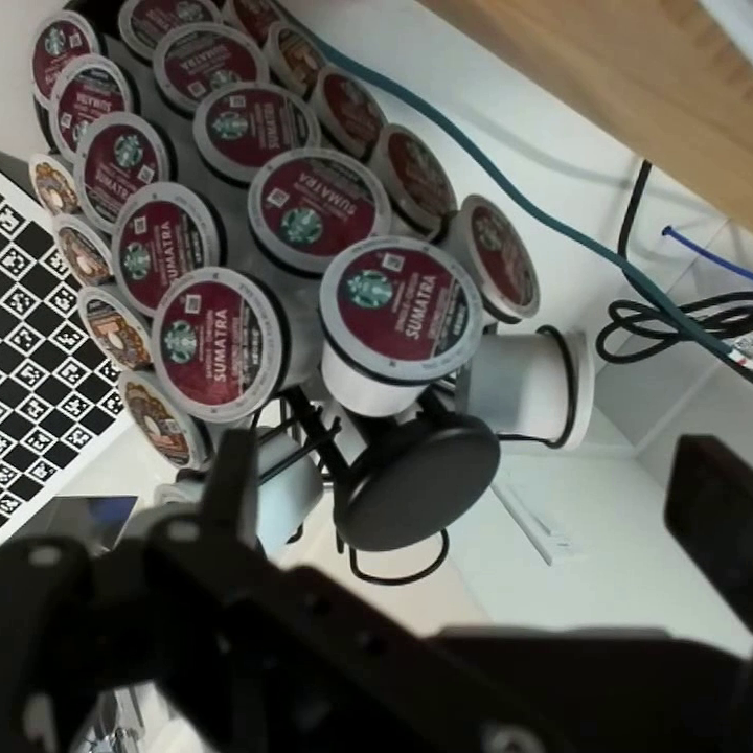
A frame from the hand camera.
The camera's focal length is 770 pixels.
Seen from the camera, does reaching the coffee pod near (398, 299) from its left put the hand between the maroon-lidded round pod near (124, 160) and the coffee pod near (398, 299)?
yes

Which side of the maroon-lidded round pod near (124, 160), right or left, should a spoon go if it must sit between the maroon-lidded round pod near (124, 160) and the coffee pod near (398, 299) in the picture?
right

